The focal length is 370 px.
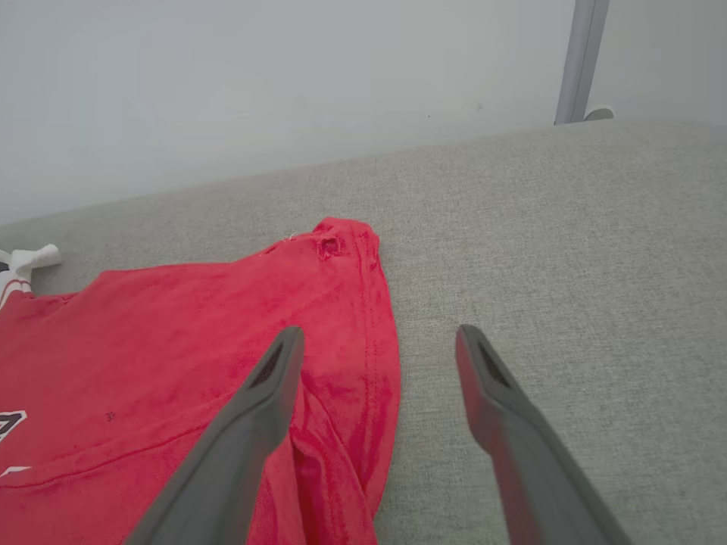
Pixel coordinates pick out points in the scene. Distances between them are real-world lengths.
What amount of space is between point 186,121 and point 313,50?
194mm

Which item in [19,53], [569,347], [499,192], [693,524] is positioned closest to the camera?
[693,524]

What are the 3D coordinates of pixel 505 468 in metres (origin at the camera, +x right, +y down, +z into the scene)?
(0.027, 0.038, 0.071)

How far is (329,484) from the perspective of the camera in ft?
0.517

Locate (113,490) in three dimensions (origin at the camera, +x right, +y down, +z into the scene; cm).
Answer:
(-12.2, 10.7, 18.0)

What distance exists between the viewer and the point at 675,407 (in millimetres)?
165

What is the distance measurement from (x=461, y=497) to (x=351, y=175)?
0.264 meters

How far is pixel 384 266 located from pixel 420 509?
14.1cm

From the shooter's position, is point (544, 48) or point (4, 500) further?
point (544, 48)

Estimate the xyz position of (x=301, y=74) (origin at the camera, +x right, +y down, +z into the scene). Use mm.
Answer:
(-78, -245, 458)

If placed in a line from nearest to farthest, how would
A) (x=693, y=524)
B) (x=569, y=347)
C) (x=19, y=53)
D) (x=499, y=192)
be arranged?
(x=693, y=524) → (x=569, y=347) → (x=499, y=192) → (x=19, y=53)

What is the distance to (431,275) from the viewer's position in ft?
0.783

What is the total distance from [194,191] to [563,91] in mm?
472

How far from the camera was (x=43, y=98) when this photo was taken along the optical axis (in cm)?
45.6

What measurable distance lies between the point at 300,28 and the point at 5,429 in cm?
44.9

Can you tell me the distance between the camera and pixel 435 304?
0.733 feet

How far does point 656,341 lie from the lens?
0.614 ft

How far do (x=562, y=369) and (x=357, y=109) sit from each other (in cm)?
42.1

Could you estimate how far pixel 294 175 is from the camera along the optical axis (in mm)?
362

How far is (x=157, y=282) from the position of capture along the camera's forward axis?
0.257m

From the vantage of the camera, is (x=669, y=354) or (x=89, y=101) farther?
(x=89, y=101)

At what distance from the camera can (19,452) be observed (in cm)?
20.2
